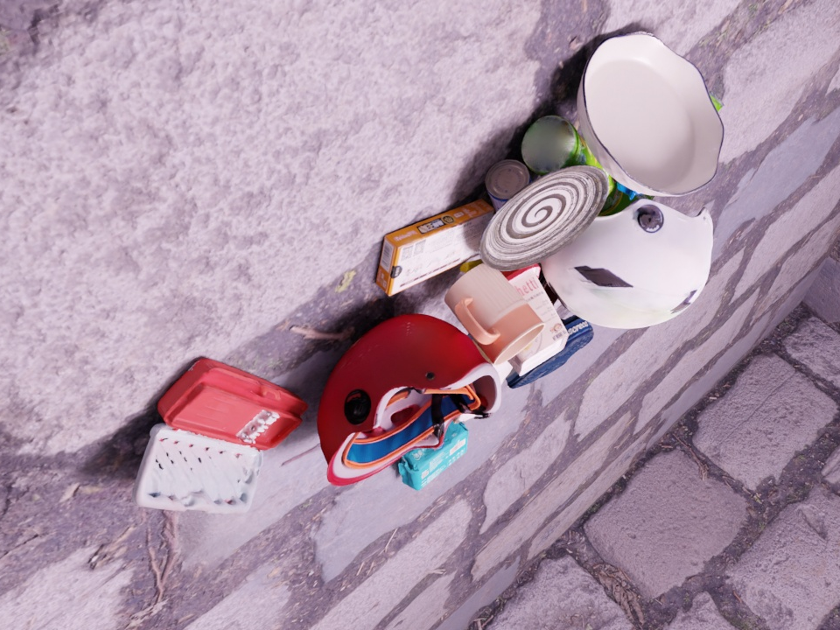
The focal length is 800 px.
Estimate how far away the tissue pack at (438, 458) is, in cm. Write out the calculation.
Opposite edges: (402, 480), (467, 428)
Physical size parallel to the image plane ≈ 14.0 cm
Apparent size = √((467 − 402)² + (480 − 428)²) = 83 px
Distance = focal length × physical size / apparent size = 800 × 14.0 / 83 = 134.9 cm
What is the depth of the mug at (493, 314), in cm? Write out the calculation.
Opposite edges: (462, 274), (521, 350)
Physical size parallel to the image plane ≈ 11.8 cm
Apparent size = √((521 − 462)² + (350 − 274)²) = 96 px
Distance = focal length × physical size / apparent size = 800 × 11.8 / 96 = 98.3 cm
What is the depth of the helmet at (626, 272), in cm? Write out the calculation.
Opposite edges: (540, 264), (710, 263)
Physical size parallel to the image plane ≈ 24.3 cm
Apparent size = √((710 − 540)² + (264 − 263)²) = 170 px
Distance = focal length × physical size / apparent size = 800 × 24.3 / 170 = 114.4 cm
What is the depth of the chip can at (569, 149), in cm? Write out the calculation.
Opposite edges: (532, 122), (607, 215)
Physical size parallel to the image plane ≈ 15.2 cm
Apparent size = √((607 − 532)² + (215 − 122)²) = 119 px
Distance = focal length × physical size / apparent size = 800 × 15.2 / 119 = 102.2 cm
